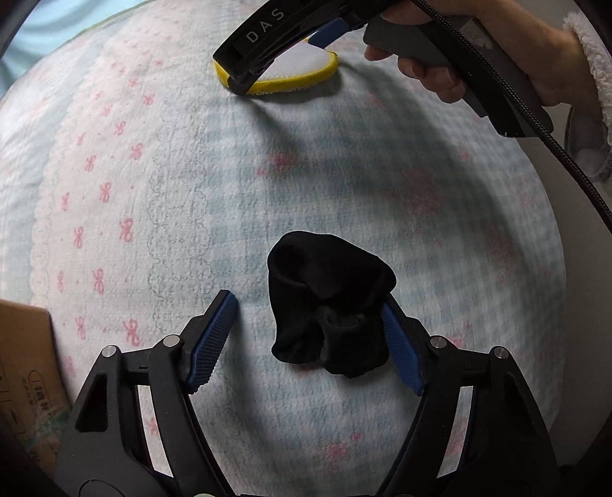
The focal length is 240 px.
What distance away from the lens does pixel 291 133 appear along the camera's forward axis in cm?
15.0

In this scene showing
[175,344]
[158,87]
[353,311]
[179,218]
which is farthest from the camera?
[158,87]

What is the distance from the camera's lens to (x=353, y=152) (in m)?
0.15

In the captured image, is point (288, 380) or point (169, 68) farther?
point (169, 68)

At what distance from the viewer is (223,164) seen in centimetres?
13.6

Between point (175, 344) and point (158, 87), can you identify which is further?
point (158, 87)

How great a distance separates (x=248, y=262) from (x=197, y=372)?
66 mm

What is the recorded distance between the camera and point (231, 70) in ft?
0.32

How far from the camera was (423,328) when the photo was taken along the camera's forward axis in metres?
0.08

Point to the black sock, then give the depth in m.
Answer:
(329, 306), 0.096 m

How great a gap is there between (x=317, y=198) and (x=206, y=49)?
0.21 meters

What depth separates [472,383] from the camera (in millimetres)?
56

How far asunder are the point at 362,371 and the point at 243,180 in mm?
124

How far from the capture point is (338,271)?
9.7 centimetres

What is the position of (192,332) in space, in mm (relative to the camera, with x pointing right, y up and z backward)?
(-44, -38, -78)

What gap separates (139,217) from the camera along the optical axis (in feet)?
0.39

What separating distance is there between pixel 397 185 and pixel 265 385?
0.15m

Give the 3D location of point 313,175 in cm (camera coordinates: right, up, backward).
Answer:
(0.4, 3.6, -14.2)
